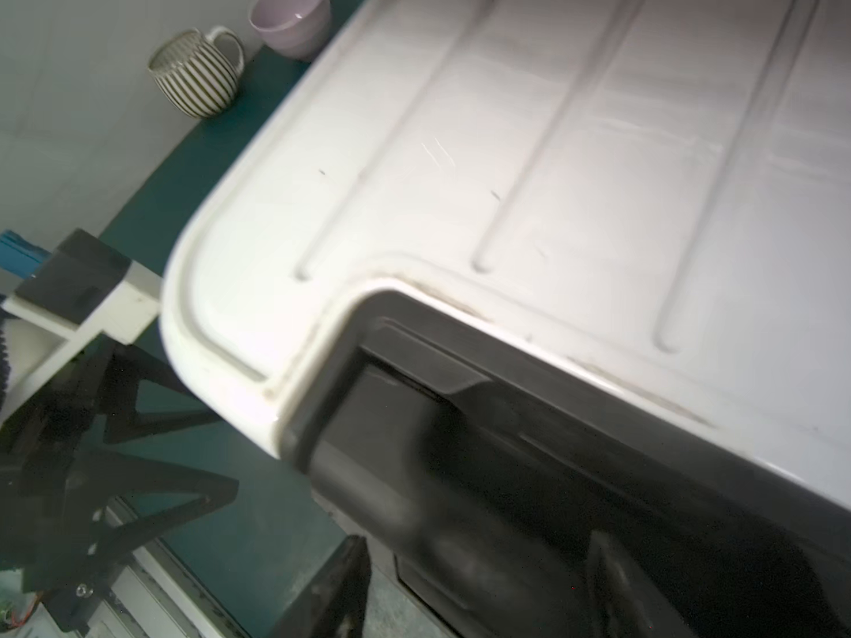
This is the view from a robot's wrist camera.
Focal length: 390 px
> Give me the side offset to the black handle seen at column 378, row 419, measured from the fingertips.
left 2.5 cm
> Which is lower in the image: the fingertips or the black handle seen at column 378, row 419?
the fingertips
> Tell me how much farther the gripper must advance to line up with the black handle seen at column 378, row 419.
approx. 3.0 cm
